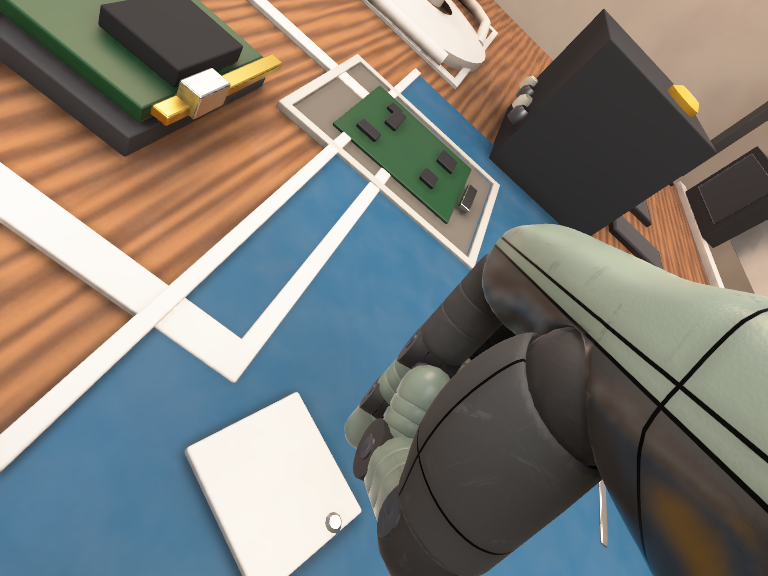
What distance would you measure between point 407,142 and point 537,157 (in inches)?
9.49

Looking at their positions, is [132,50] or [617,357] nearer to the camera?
[617,357]

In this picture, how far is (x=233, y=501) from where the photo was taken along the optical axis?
24.8 centimetres

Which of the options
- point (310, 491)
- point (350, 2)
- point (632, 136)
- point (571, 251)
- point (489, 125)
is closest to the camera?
point (571, 251)

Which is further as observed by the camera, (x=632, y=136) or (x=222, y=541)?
(x=632, y=136)

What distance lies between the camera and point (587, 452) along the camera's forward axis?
84 millimetres

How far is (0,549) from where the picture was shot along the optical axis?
0.194 m

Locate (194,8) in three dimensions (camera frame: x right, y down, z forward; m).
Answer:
(-0.168, -0.247, 0.389)

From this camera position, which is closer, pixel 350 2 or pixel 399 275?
pixel 399 275

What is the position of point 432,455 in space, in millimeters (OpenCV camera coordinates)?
(11, 38, 99)

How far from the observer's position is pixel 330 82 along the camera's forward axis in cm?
56.0

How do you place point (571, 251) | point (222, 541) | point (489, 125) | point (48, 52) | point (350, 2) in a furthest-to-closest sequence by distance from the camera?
point (489, 125) → point (350, 2) → point (48, 52) → point (222, 541) → point (571, 251)

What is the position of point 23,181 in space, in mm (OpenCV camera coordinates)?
(-228, -67, 278)

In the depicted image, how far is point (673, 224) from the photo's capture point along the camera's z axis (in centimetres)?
124.9

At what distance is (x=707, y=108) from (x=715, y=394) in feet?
8.043

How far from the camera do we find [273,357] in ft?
1.040

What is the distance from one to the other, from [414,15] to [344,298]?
0.666 meters

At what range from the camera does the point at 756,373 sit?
0.197ft

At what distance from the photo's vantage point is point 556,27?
192.9 cm

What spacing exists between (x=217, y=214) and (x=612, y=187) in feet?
1.966

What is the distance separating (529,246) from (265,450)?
8.59 inches

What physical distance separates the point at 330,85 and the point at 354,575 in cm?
52.0

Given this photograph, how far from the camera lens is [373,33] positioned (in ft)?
2.394
